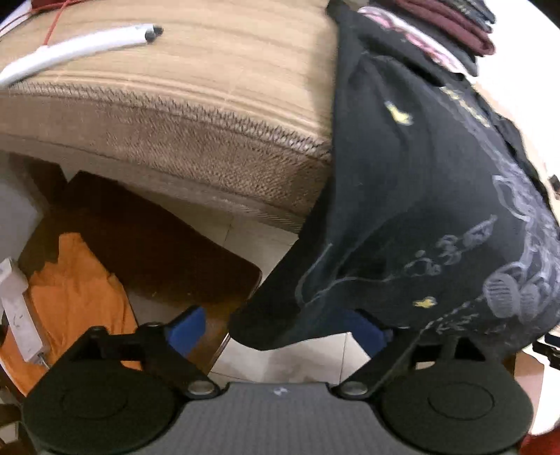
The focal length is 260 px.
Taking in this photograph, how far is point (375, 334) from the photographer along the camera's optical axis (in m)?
0.11

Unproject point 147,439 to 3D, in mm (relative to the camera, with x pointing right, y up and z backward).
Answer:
(-28, -39, -39)

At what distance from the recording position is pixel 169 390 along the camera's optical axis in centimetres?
5.6

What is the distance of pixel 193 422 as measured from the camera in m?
0.05

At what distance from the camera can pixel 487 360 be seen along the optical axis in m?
0.06

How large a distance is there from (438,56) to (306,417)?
2.397 feet

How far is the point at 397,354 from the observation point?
3.00 inches

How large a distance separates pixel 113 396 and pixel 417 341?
98 mm

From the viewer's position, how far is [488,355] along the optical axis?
67 millimetres

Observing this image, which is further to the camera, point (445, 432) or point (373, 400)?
point (373, 400)

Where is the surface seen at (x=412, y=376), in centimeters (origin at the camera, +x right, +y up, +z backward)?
(3.6, -3.5, -6.1)

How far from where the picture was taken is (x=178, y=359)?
0.239 feet

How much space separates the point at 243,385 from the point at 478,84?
2.729 feet

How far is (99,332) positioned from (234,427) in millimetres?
72

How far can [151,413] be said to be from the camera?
4.7cm
